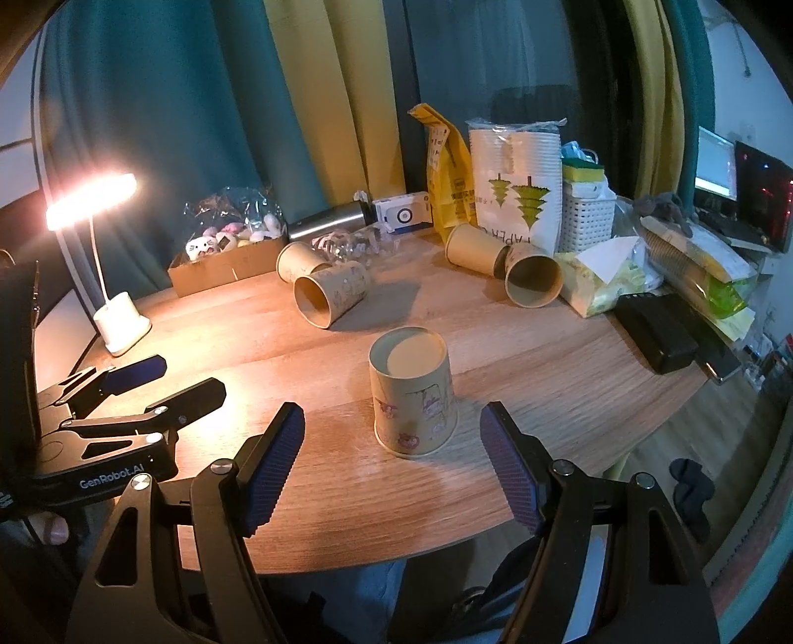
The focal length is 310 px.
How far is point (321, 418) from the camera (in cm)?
26.8
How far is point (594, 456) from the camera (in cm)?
19.1
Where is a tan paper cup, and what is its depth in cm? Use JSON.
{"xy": [409, 358], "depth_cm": 20.5}
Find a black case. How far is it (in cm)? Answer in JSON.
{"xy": [640, 318], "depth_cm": 26.3}
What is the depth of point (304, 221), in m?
0.561
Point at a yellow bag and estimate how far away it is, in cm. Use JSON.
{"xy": [450, 175], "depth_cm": 47.2}
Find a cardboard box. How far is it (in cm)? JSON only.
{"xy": [252, 260], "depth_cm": 53.4}
